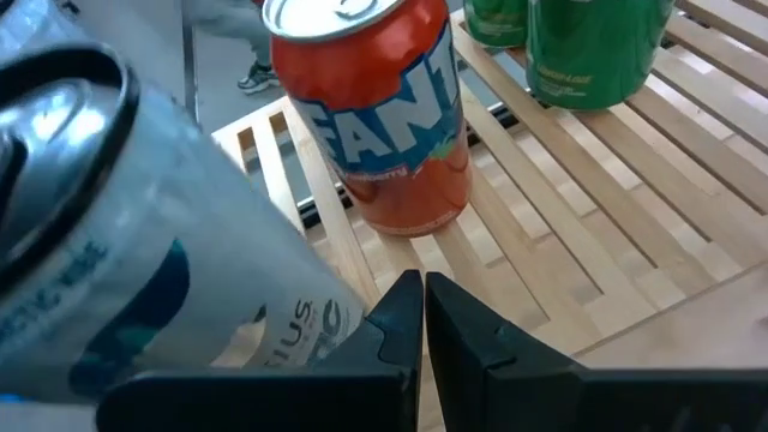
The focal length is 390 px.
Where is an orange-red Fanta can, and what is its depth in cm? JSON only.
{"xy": [390, 114], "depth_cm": 12.9}
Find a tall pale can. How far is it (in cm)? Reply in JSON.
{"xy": [132, 264], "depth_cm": 5.3}
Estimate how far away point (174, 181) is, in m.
0.06
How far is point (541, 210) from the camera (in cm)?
19.9
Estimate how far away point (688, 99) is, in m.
0.21
